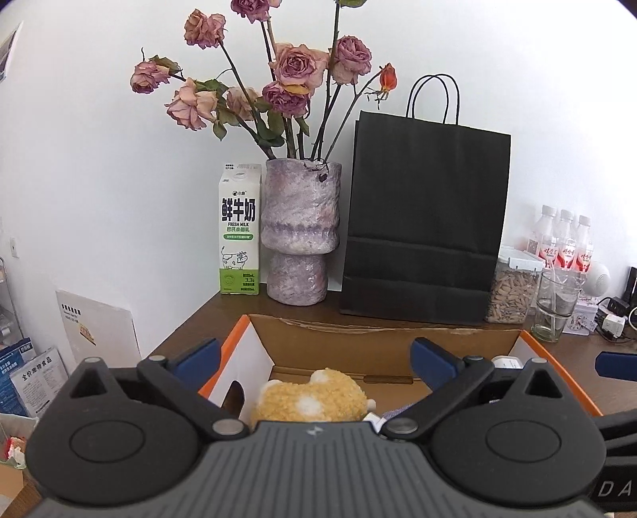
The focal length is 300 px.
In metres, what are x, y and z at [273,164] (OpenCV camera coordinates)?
(-0.066, -0.158, 0.442)

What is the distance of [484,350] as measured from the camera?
0.30 metres

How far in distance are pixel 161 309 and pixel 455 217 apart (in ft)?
2.30

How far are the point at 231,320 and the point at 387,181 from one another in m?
0.32

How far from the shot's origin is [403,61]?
17.85 inches

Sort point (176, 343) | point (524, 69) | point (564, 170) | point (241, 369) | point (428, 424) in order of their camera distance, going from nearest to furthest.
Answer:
point (428, 424) < point (241, 369) < point (176, 343) < point (524, 69) < point (564, 170)

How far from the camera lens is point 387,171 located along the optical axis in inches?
16.92

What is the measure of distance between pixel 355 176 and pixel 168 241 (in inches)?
18.09

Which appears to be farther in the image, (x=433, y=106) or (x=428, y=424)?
(x=433, y=106)

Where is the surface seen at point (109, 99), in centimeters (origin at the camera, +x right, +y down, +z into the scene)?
(-54.9, -44.2, 55.2)

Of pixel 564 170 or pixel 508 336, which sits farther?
pixel 564 170

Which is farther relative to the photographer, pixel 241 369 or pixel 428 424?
pixel 241 369

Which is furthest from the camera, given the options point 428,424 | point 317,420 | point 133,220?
point 133,220

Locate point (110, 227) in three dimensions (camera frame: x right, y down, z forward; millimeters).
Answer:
(-549, -104, 654)

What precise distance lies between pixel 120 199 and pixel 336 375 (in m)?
0.69

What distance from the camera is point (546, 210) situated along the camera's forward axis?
45.3 centimetres

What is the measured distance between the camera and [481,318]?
17.90 inches

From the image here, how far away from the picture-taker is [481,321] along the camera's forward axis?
458 mm

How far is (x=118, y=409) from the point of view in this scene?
55 millimetres

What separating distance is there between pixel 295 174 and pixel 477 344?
34.1 centimetres

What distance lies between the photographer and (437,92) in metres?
0.46

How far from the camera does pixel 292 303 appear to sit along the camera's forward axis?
19.91 inches

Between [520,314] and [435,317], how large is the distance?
177 mm
